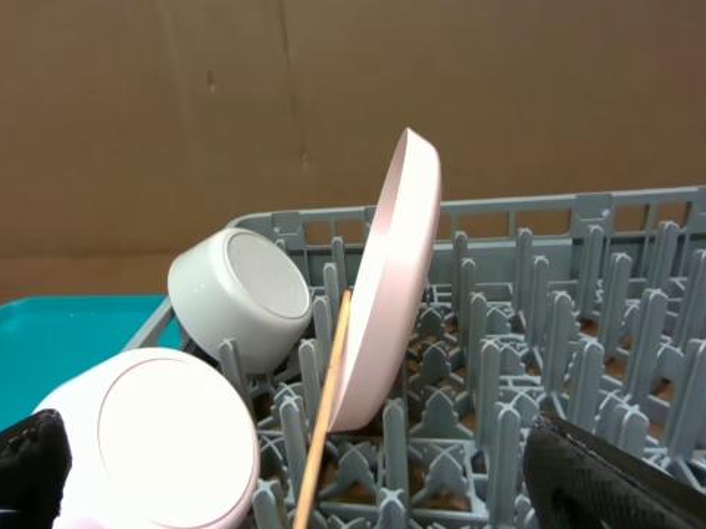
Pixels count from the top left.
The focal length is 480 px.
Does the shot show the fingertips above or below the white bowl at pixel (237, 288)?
below
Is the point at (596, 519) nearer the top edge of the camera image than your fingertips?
no
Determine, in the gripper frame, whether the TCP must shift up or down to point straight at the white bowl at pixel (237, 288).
down
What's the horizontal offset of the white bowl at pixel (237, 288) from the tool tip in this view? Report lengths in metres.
0.040 meters left
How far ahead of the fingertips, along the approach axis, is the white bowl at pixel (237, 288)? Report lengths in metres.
0.217 meters
